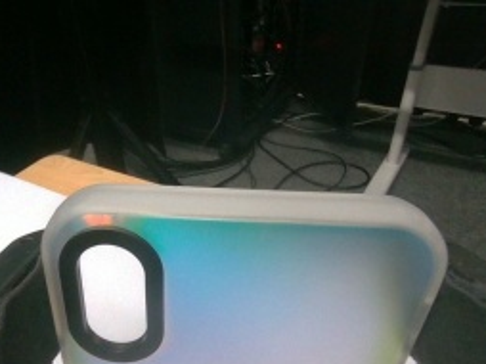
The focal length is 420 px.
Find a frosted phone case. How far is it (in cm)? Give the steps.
Pixel: (293, 274)
Opposite edges: (56, 322), (421, 322)
Apparent size = 421 − 56 = 365 px
Real size ≈ 6.5 cm
Depth = focal length × real size ÷ apparent size = 420 × 6.5 ÷ 365 = 7.5 cm
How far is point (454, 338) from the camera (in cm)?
7.4
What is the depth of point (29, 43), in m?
1.294
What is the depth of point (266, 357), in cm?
7.8
